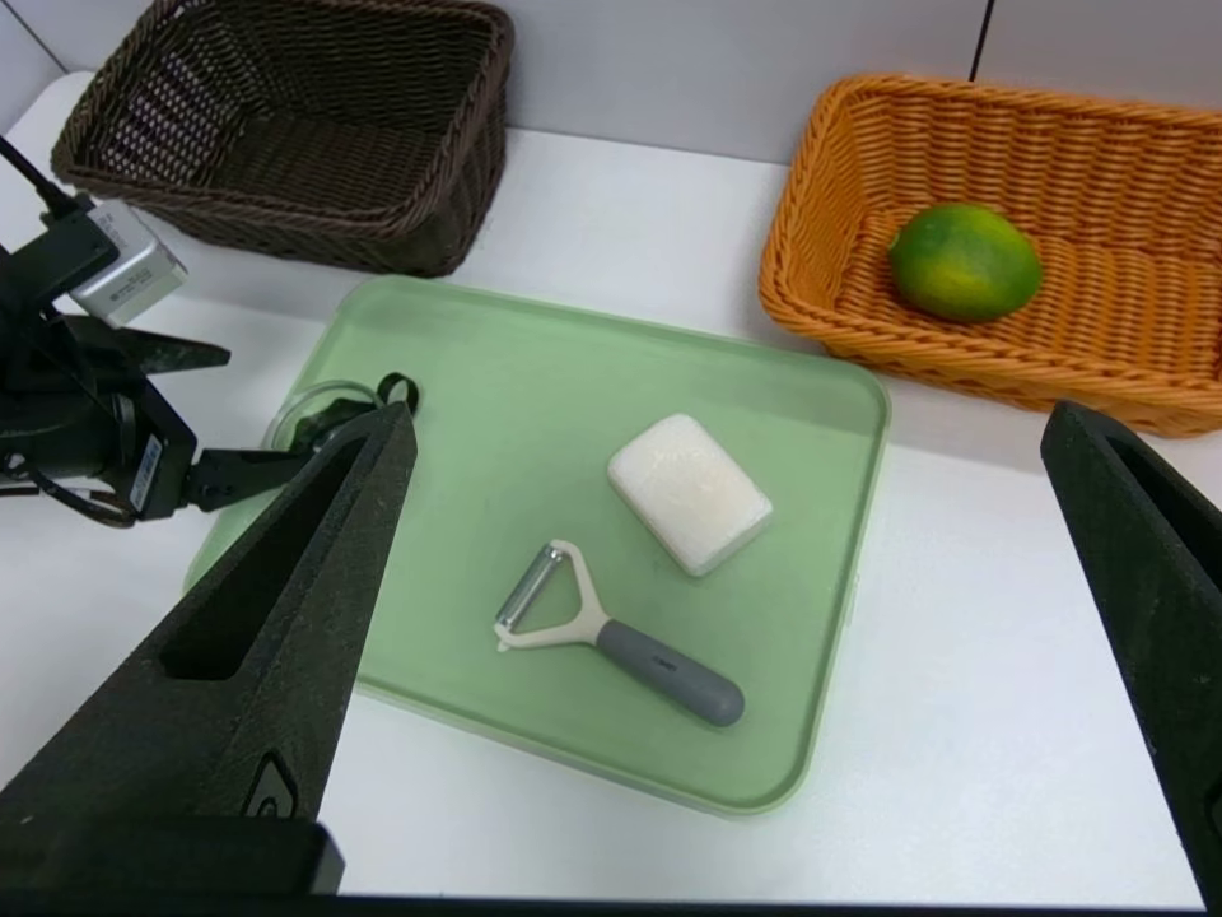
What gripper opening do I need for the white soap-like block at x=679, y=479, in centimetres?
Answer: That'd be about 6.1 centimetres.
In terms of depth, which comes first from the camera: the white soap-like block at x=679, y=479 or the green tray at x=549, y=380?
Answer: the white soap-like block
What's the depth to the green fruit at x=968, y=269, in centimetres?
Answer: The camera is 45.6 centimetres from the green fruit at x=968, y=269.
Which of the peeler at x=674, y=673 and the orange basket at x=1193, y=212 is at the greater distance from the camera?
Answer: The orange basket is the more distant one.
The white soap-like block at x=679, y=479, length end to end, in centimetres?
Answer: Roughly 8.9 centimetres at its longest.
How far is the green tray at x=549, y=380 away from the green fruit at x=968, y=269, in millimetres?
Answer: Looks like 262 millimetres.
